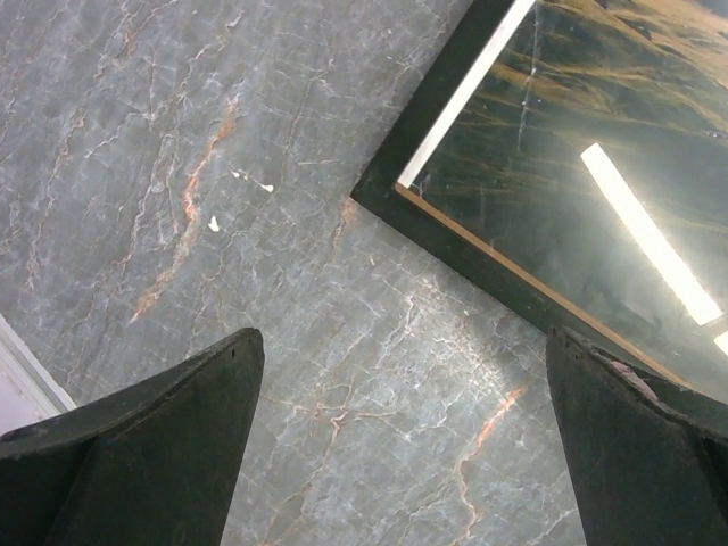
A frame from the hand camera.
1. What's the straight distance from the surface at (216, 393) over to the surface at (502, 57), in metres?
Roughly 0.268 m
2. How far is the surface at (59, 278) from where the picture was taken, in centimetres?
Roughly 38.2 cm
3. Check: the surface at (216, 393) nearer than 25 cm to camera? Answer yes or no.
Yes
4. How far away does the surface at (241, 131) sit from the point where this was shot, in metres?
Roughly 0.337 m
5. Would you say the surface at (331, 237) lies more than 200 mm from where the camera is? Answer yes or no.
Yes
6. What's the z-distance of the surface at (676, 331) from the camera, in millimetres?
Roughly 292 mm
